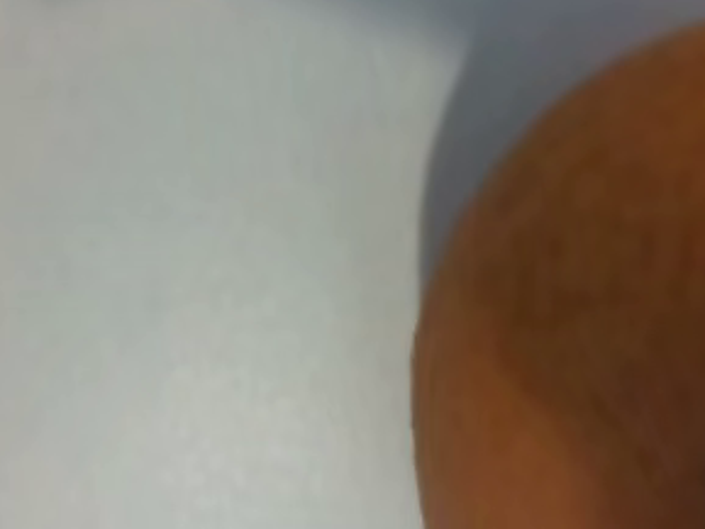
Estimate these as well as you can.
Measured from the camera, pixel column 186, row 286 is 10 centimeters away.
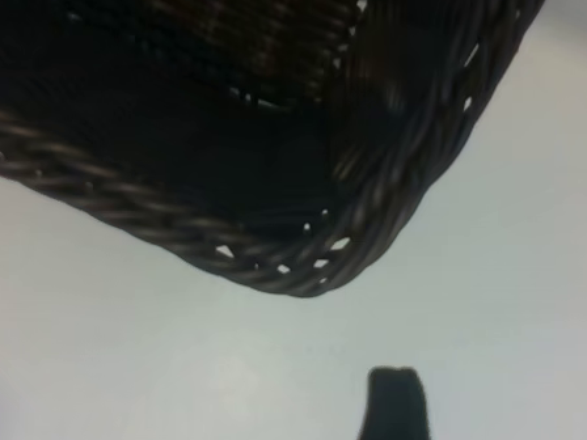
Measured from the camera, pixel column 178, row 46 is 22 centimeters away.
